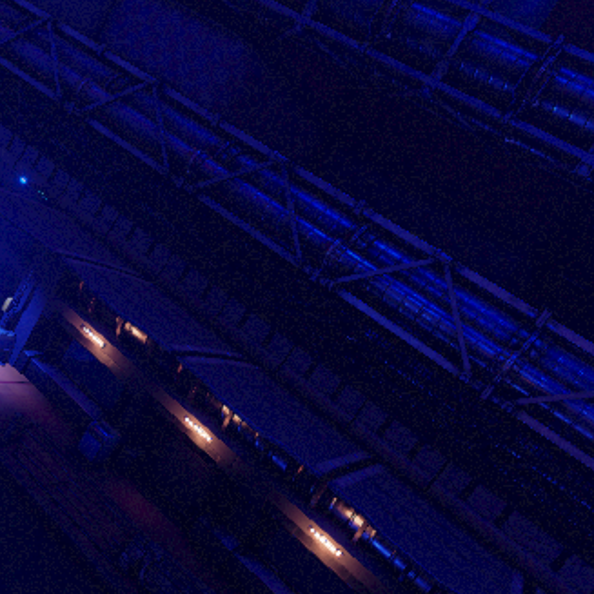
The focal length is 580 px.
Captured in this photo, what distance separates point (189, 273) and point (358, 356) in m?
5.78

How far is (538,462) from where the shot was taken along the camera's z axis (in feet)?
46.7

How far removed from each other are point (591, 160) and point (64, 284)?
54.0 ft

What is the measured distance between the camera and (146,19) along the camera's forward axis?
2486 cm

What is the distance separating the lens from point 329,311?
17.3 meters

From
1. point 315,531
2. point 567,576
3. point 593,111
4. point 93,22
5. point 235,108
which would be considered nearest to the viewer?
point 567,576

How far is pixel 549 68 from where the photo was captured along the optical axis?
17131 millimetres

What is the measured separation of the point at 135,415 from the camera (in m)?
18.5

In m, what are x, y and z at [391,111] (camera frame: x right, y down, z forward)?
(4.42, -8.40, 29.41)

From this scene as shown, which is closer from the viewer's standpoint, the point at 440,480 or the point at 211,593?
the point at 211,593

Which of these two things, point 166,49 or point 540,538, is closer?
point 540,538

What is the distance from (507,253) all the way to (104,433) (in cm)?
1785

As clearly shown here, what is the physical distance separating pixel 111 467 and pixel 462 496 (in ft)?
35.2

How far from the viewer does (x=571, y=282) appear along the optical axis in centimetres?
3436

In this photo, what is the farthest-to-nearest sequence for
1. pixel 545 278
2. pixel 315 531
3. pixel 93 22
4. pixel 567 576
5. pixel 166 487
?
pixel 545 278, pixel 93 22, pixel 166 487, pixel 315 531, pixel 567 576

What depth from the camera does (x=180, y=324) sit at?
1487 cm

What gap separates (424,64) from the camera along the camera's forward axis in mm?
20482

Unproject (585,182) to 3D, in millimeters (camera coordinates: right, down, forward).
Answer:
(8066, -3009, 17224)

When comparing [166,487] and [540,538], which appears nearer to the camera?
[540,538]

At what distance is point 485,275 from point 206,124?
13255 mm

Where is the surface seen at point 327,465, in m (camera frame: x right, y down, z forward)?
(0.62, 3.48, 11.41)

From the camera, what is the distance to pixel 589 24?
26.7 meters

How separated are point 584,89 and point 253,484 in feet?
45.5
